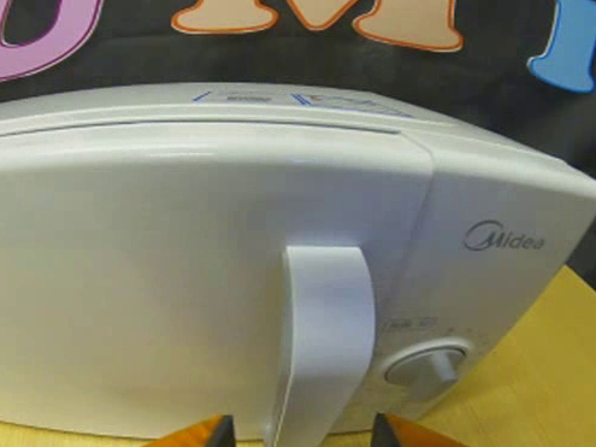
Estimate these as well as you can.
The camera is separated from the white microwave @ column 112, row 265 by 11.5 cm.
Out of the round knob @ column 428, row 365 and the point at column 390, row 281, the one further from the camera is the round knob @ column 428, row 365.
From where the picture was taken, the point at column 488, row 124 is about 51.6 cm away.
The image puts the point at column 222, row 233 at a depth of 11.3 cm.
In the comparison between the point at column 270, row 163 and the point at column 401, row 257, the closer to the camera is the point at column 270, row 163.
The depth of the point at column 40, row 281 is 11.5 cm.
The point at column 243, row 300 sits 13.0 cm from the camera.
